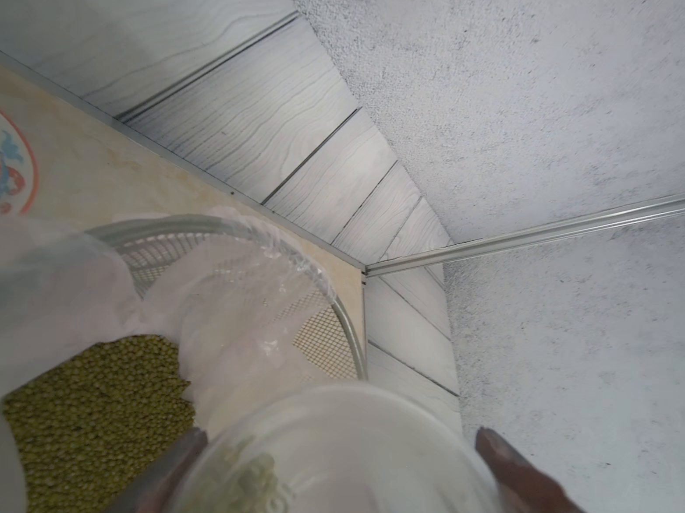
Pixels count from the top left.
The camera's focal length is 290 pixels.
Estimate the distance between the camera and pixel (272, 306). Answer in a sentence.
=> The depth is 19.9 centimetres.
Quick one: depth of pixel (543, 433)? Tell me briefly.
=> About 60.0 centimetres.
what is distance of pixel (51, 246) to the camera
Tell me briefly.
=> About 8.3 centimetres from the camera.
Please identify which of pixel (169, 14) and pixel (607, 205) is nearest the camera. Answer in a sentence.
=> Pixel (169, 14) is closer.
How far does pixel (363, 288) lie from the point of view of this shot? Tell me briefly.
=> Around 88.1 centimetres.
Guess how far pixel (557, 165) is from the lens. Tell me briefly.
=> Maybe 48.2 centimetres.
